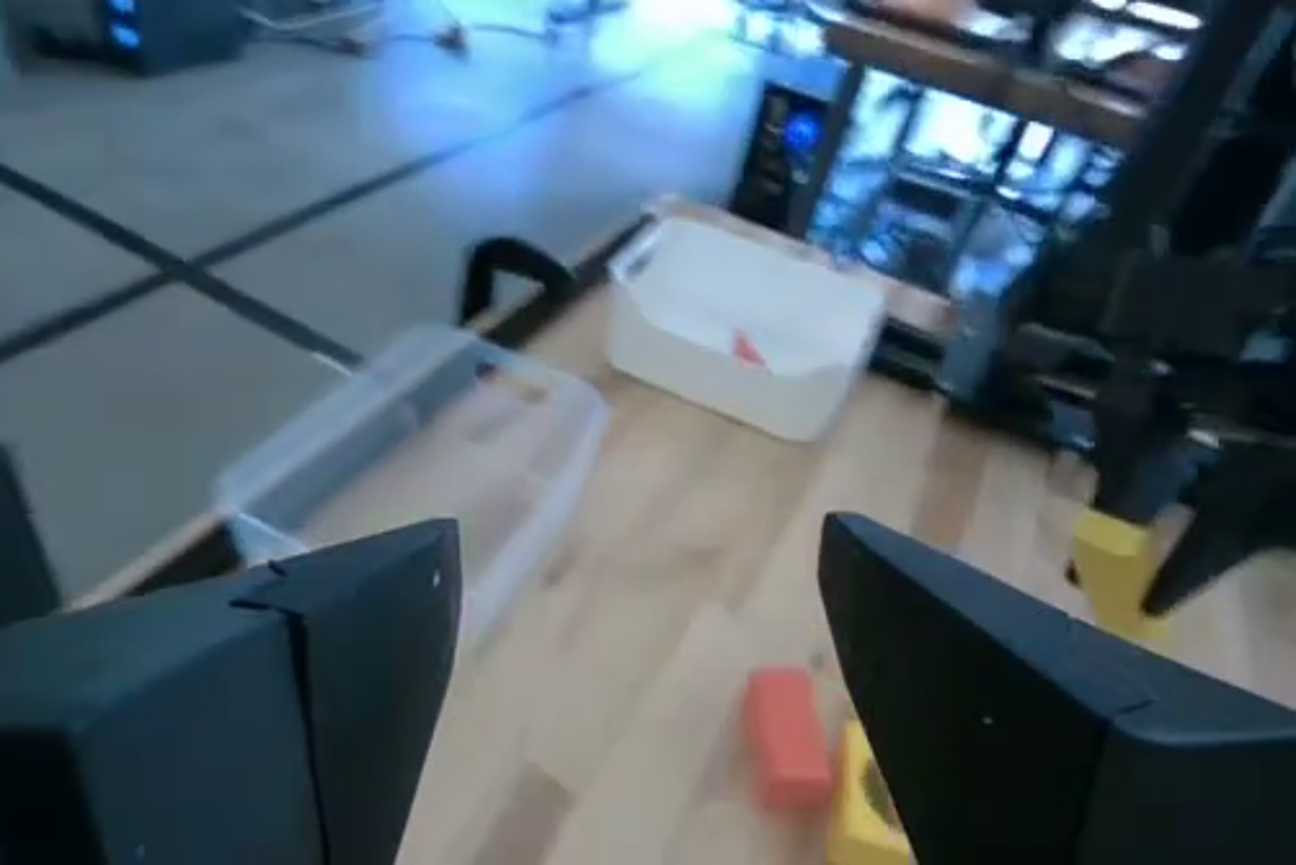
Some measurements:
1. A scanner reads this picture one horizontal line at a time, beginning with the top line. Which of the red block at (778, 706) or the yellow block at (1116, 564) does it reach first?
The yellow block.
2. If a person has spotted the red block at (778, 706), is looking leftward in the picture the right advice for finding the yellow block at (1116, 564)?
No.
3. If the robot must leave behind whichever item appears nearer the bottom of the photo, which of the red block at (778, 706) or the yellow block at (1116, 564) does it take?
The yellow block.
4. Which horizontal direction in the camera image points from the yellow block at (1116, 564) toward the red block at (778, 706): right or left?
Left.
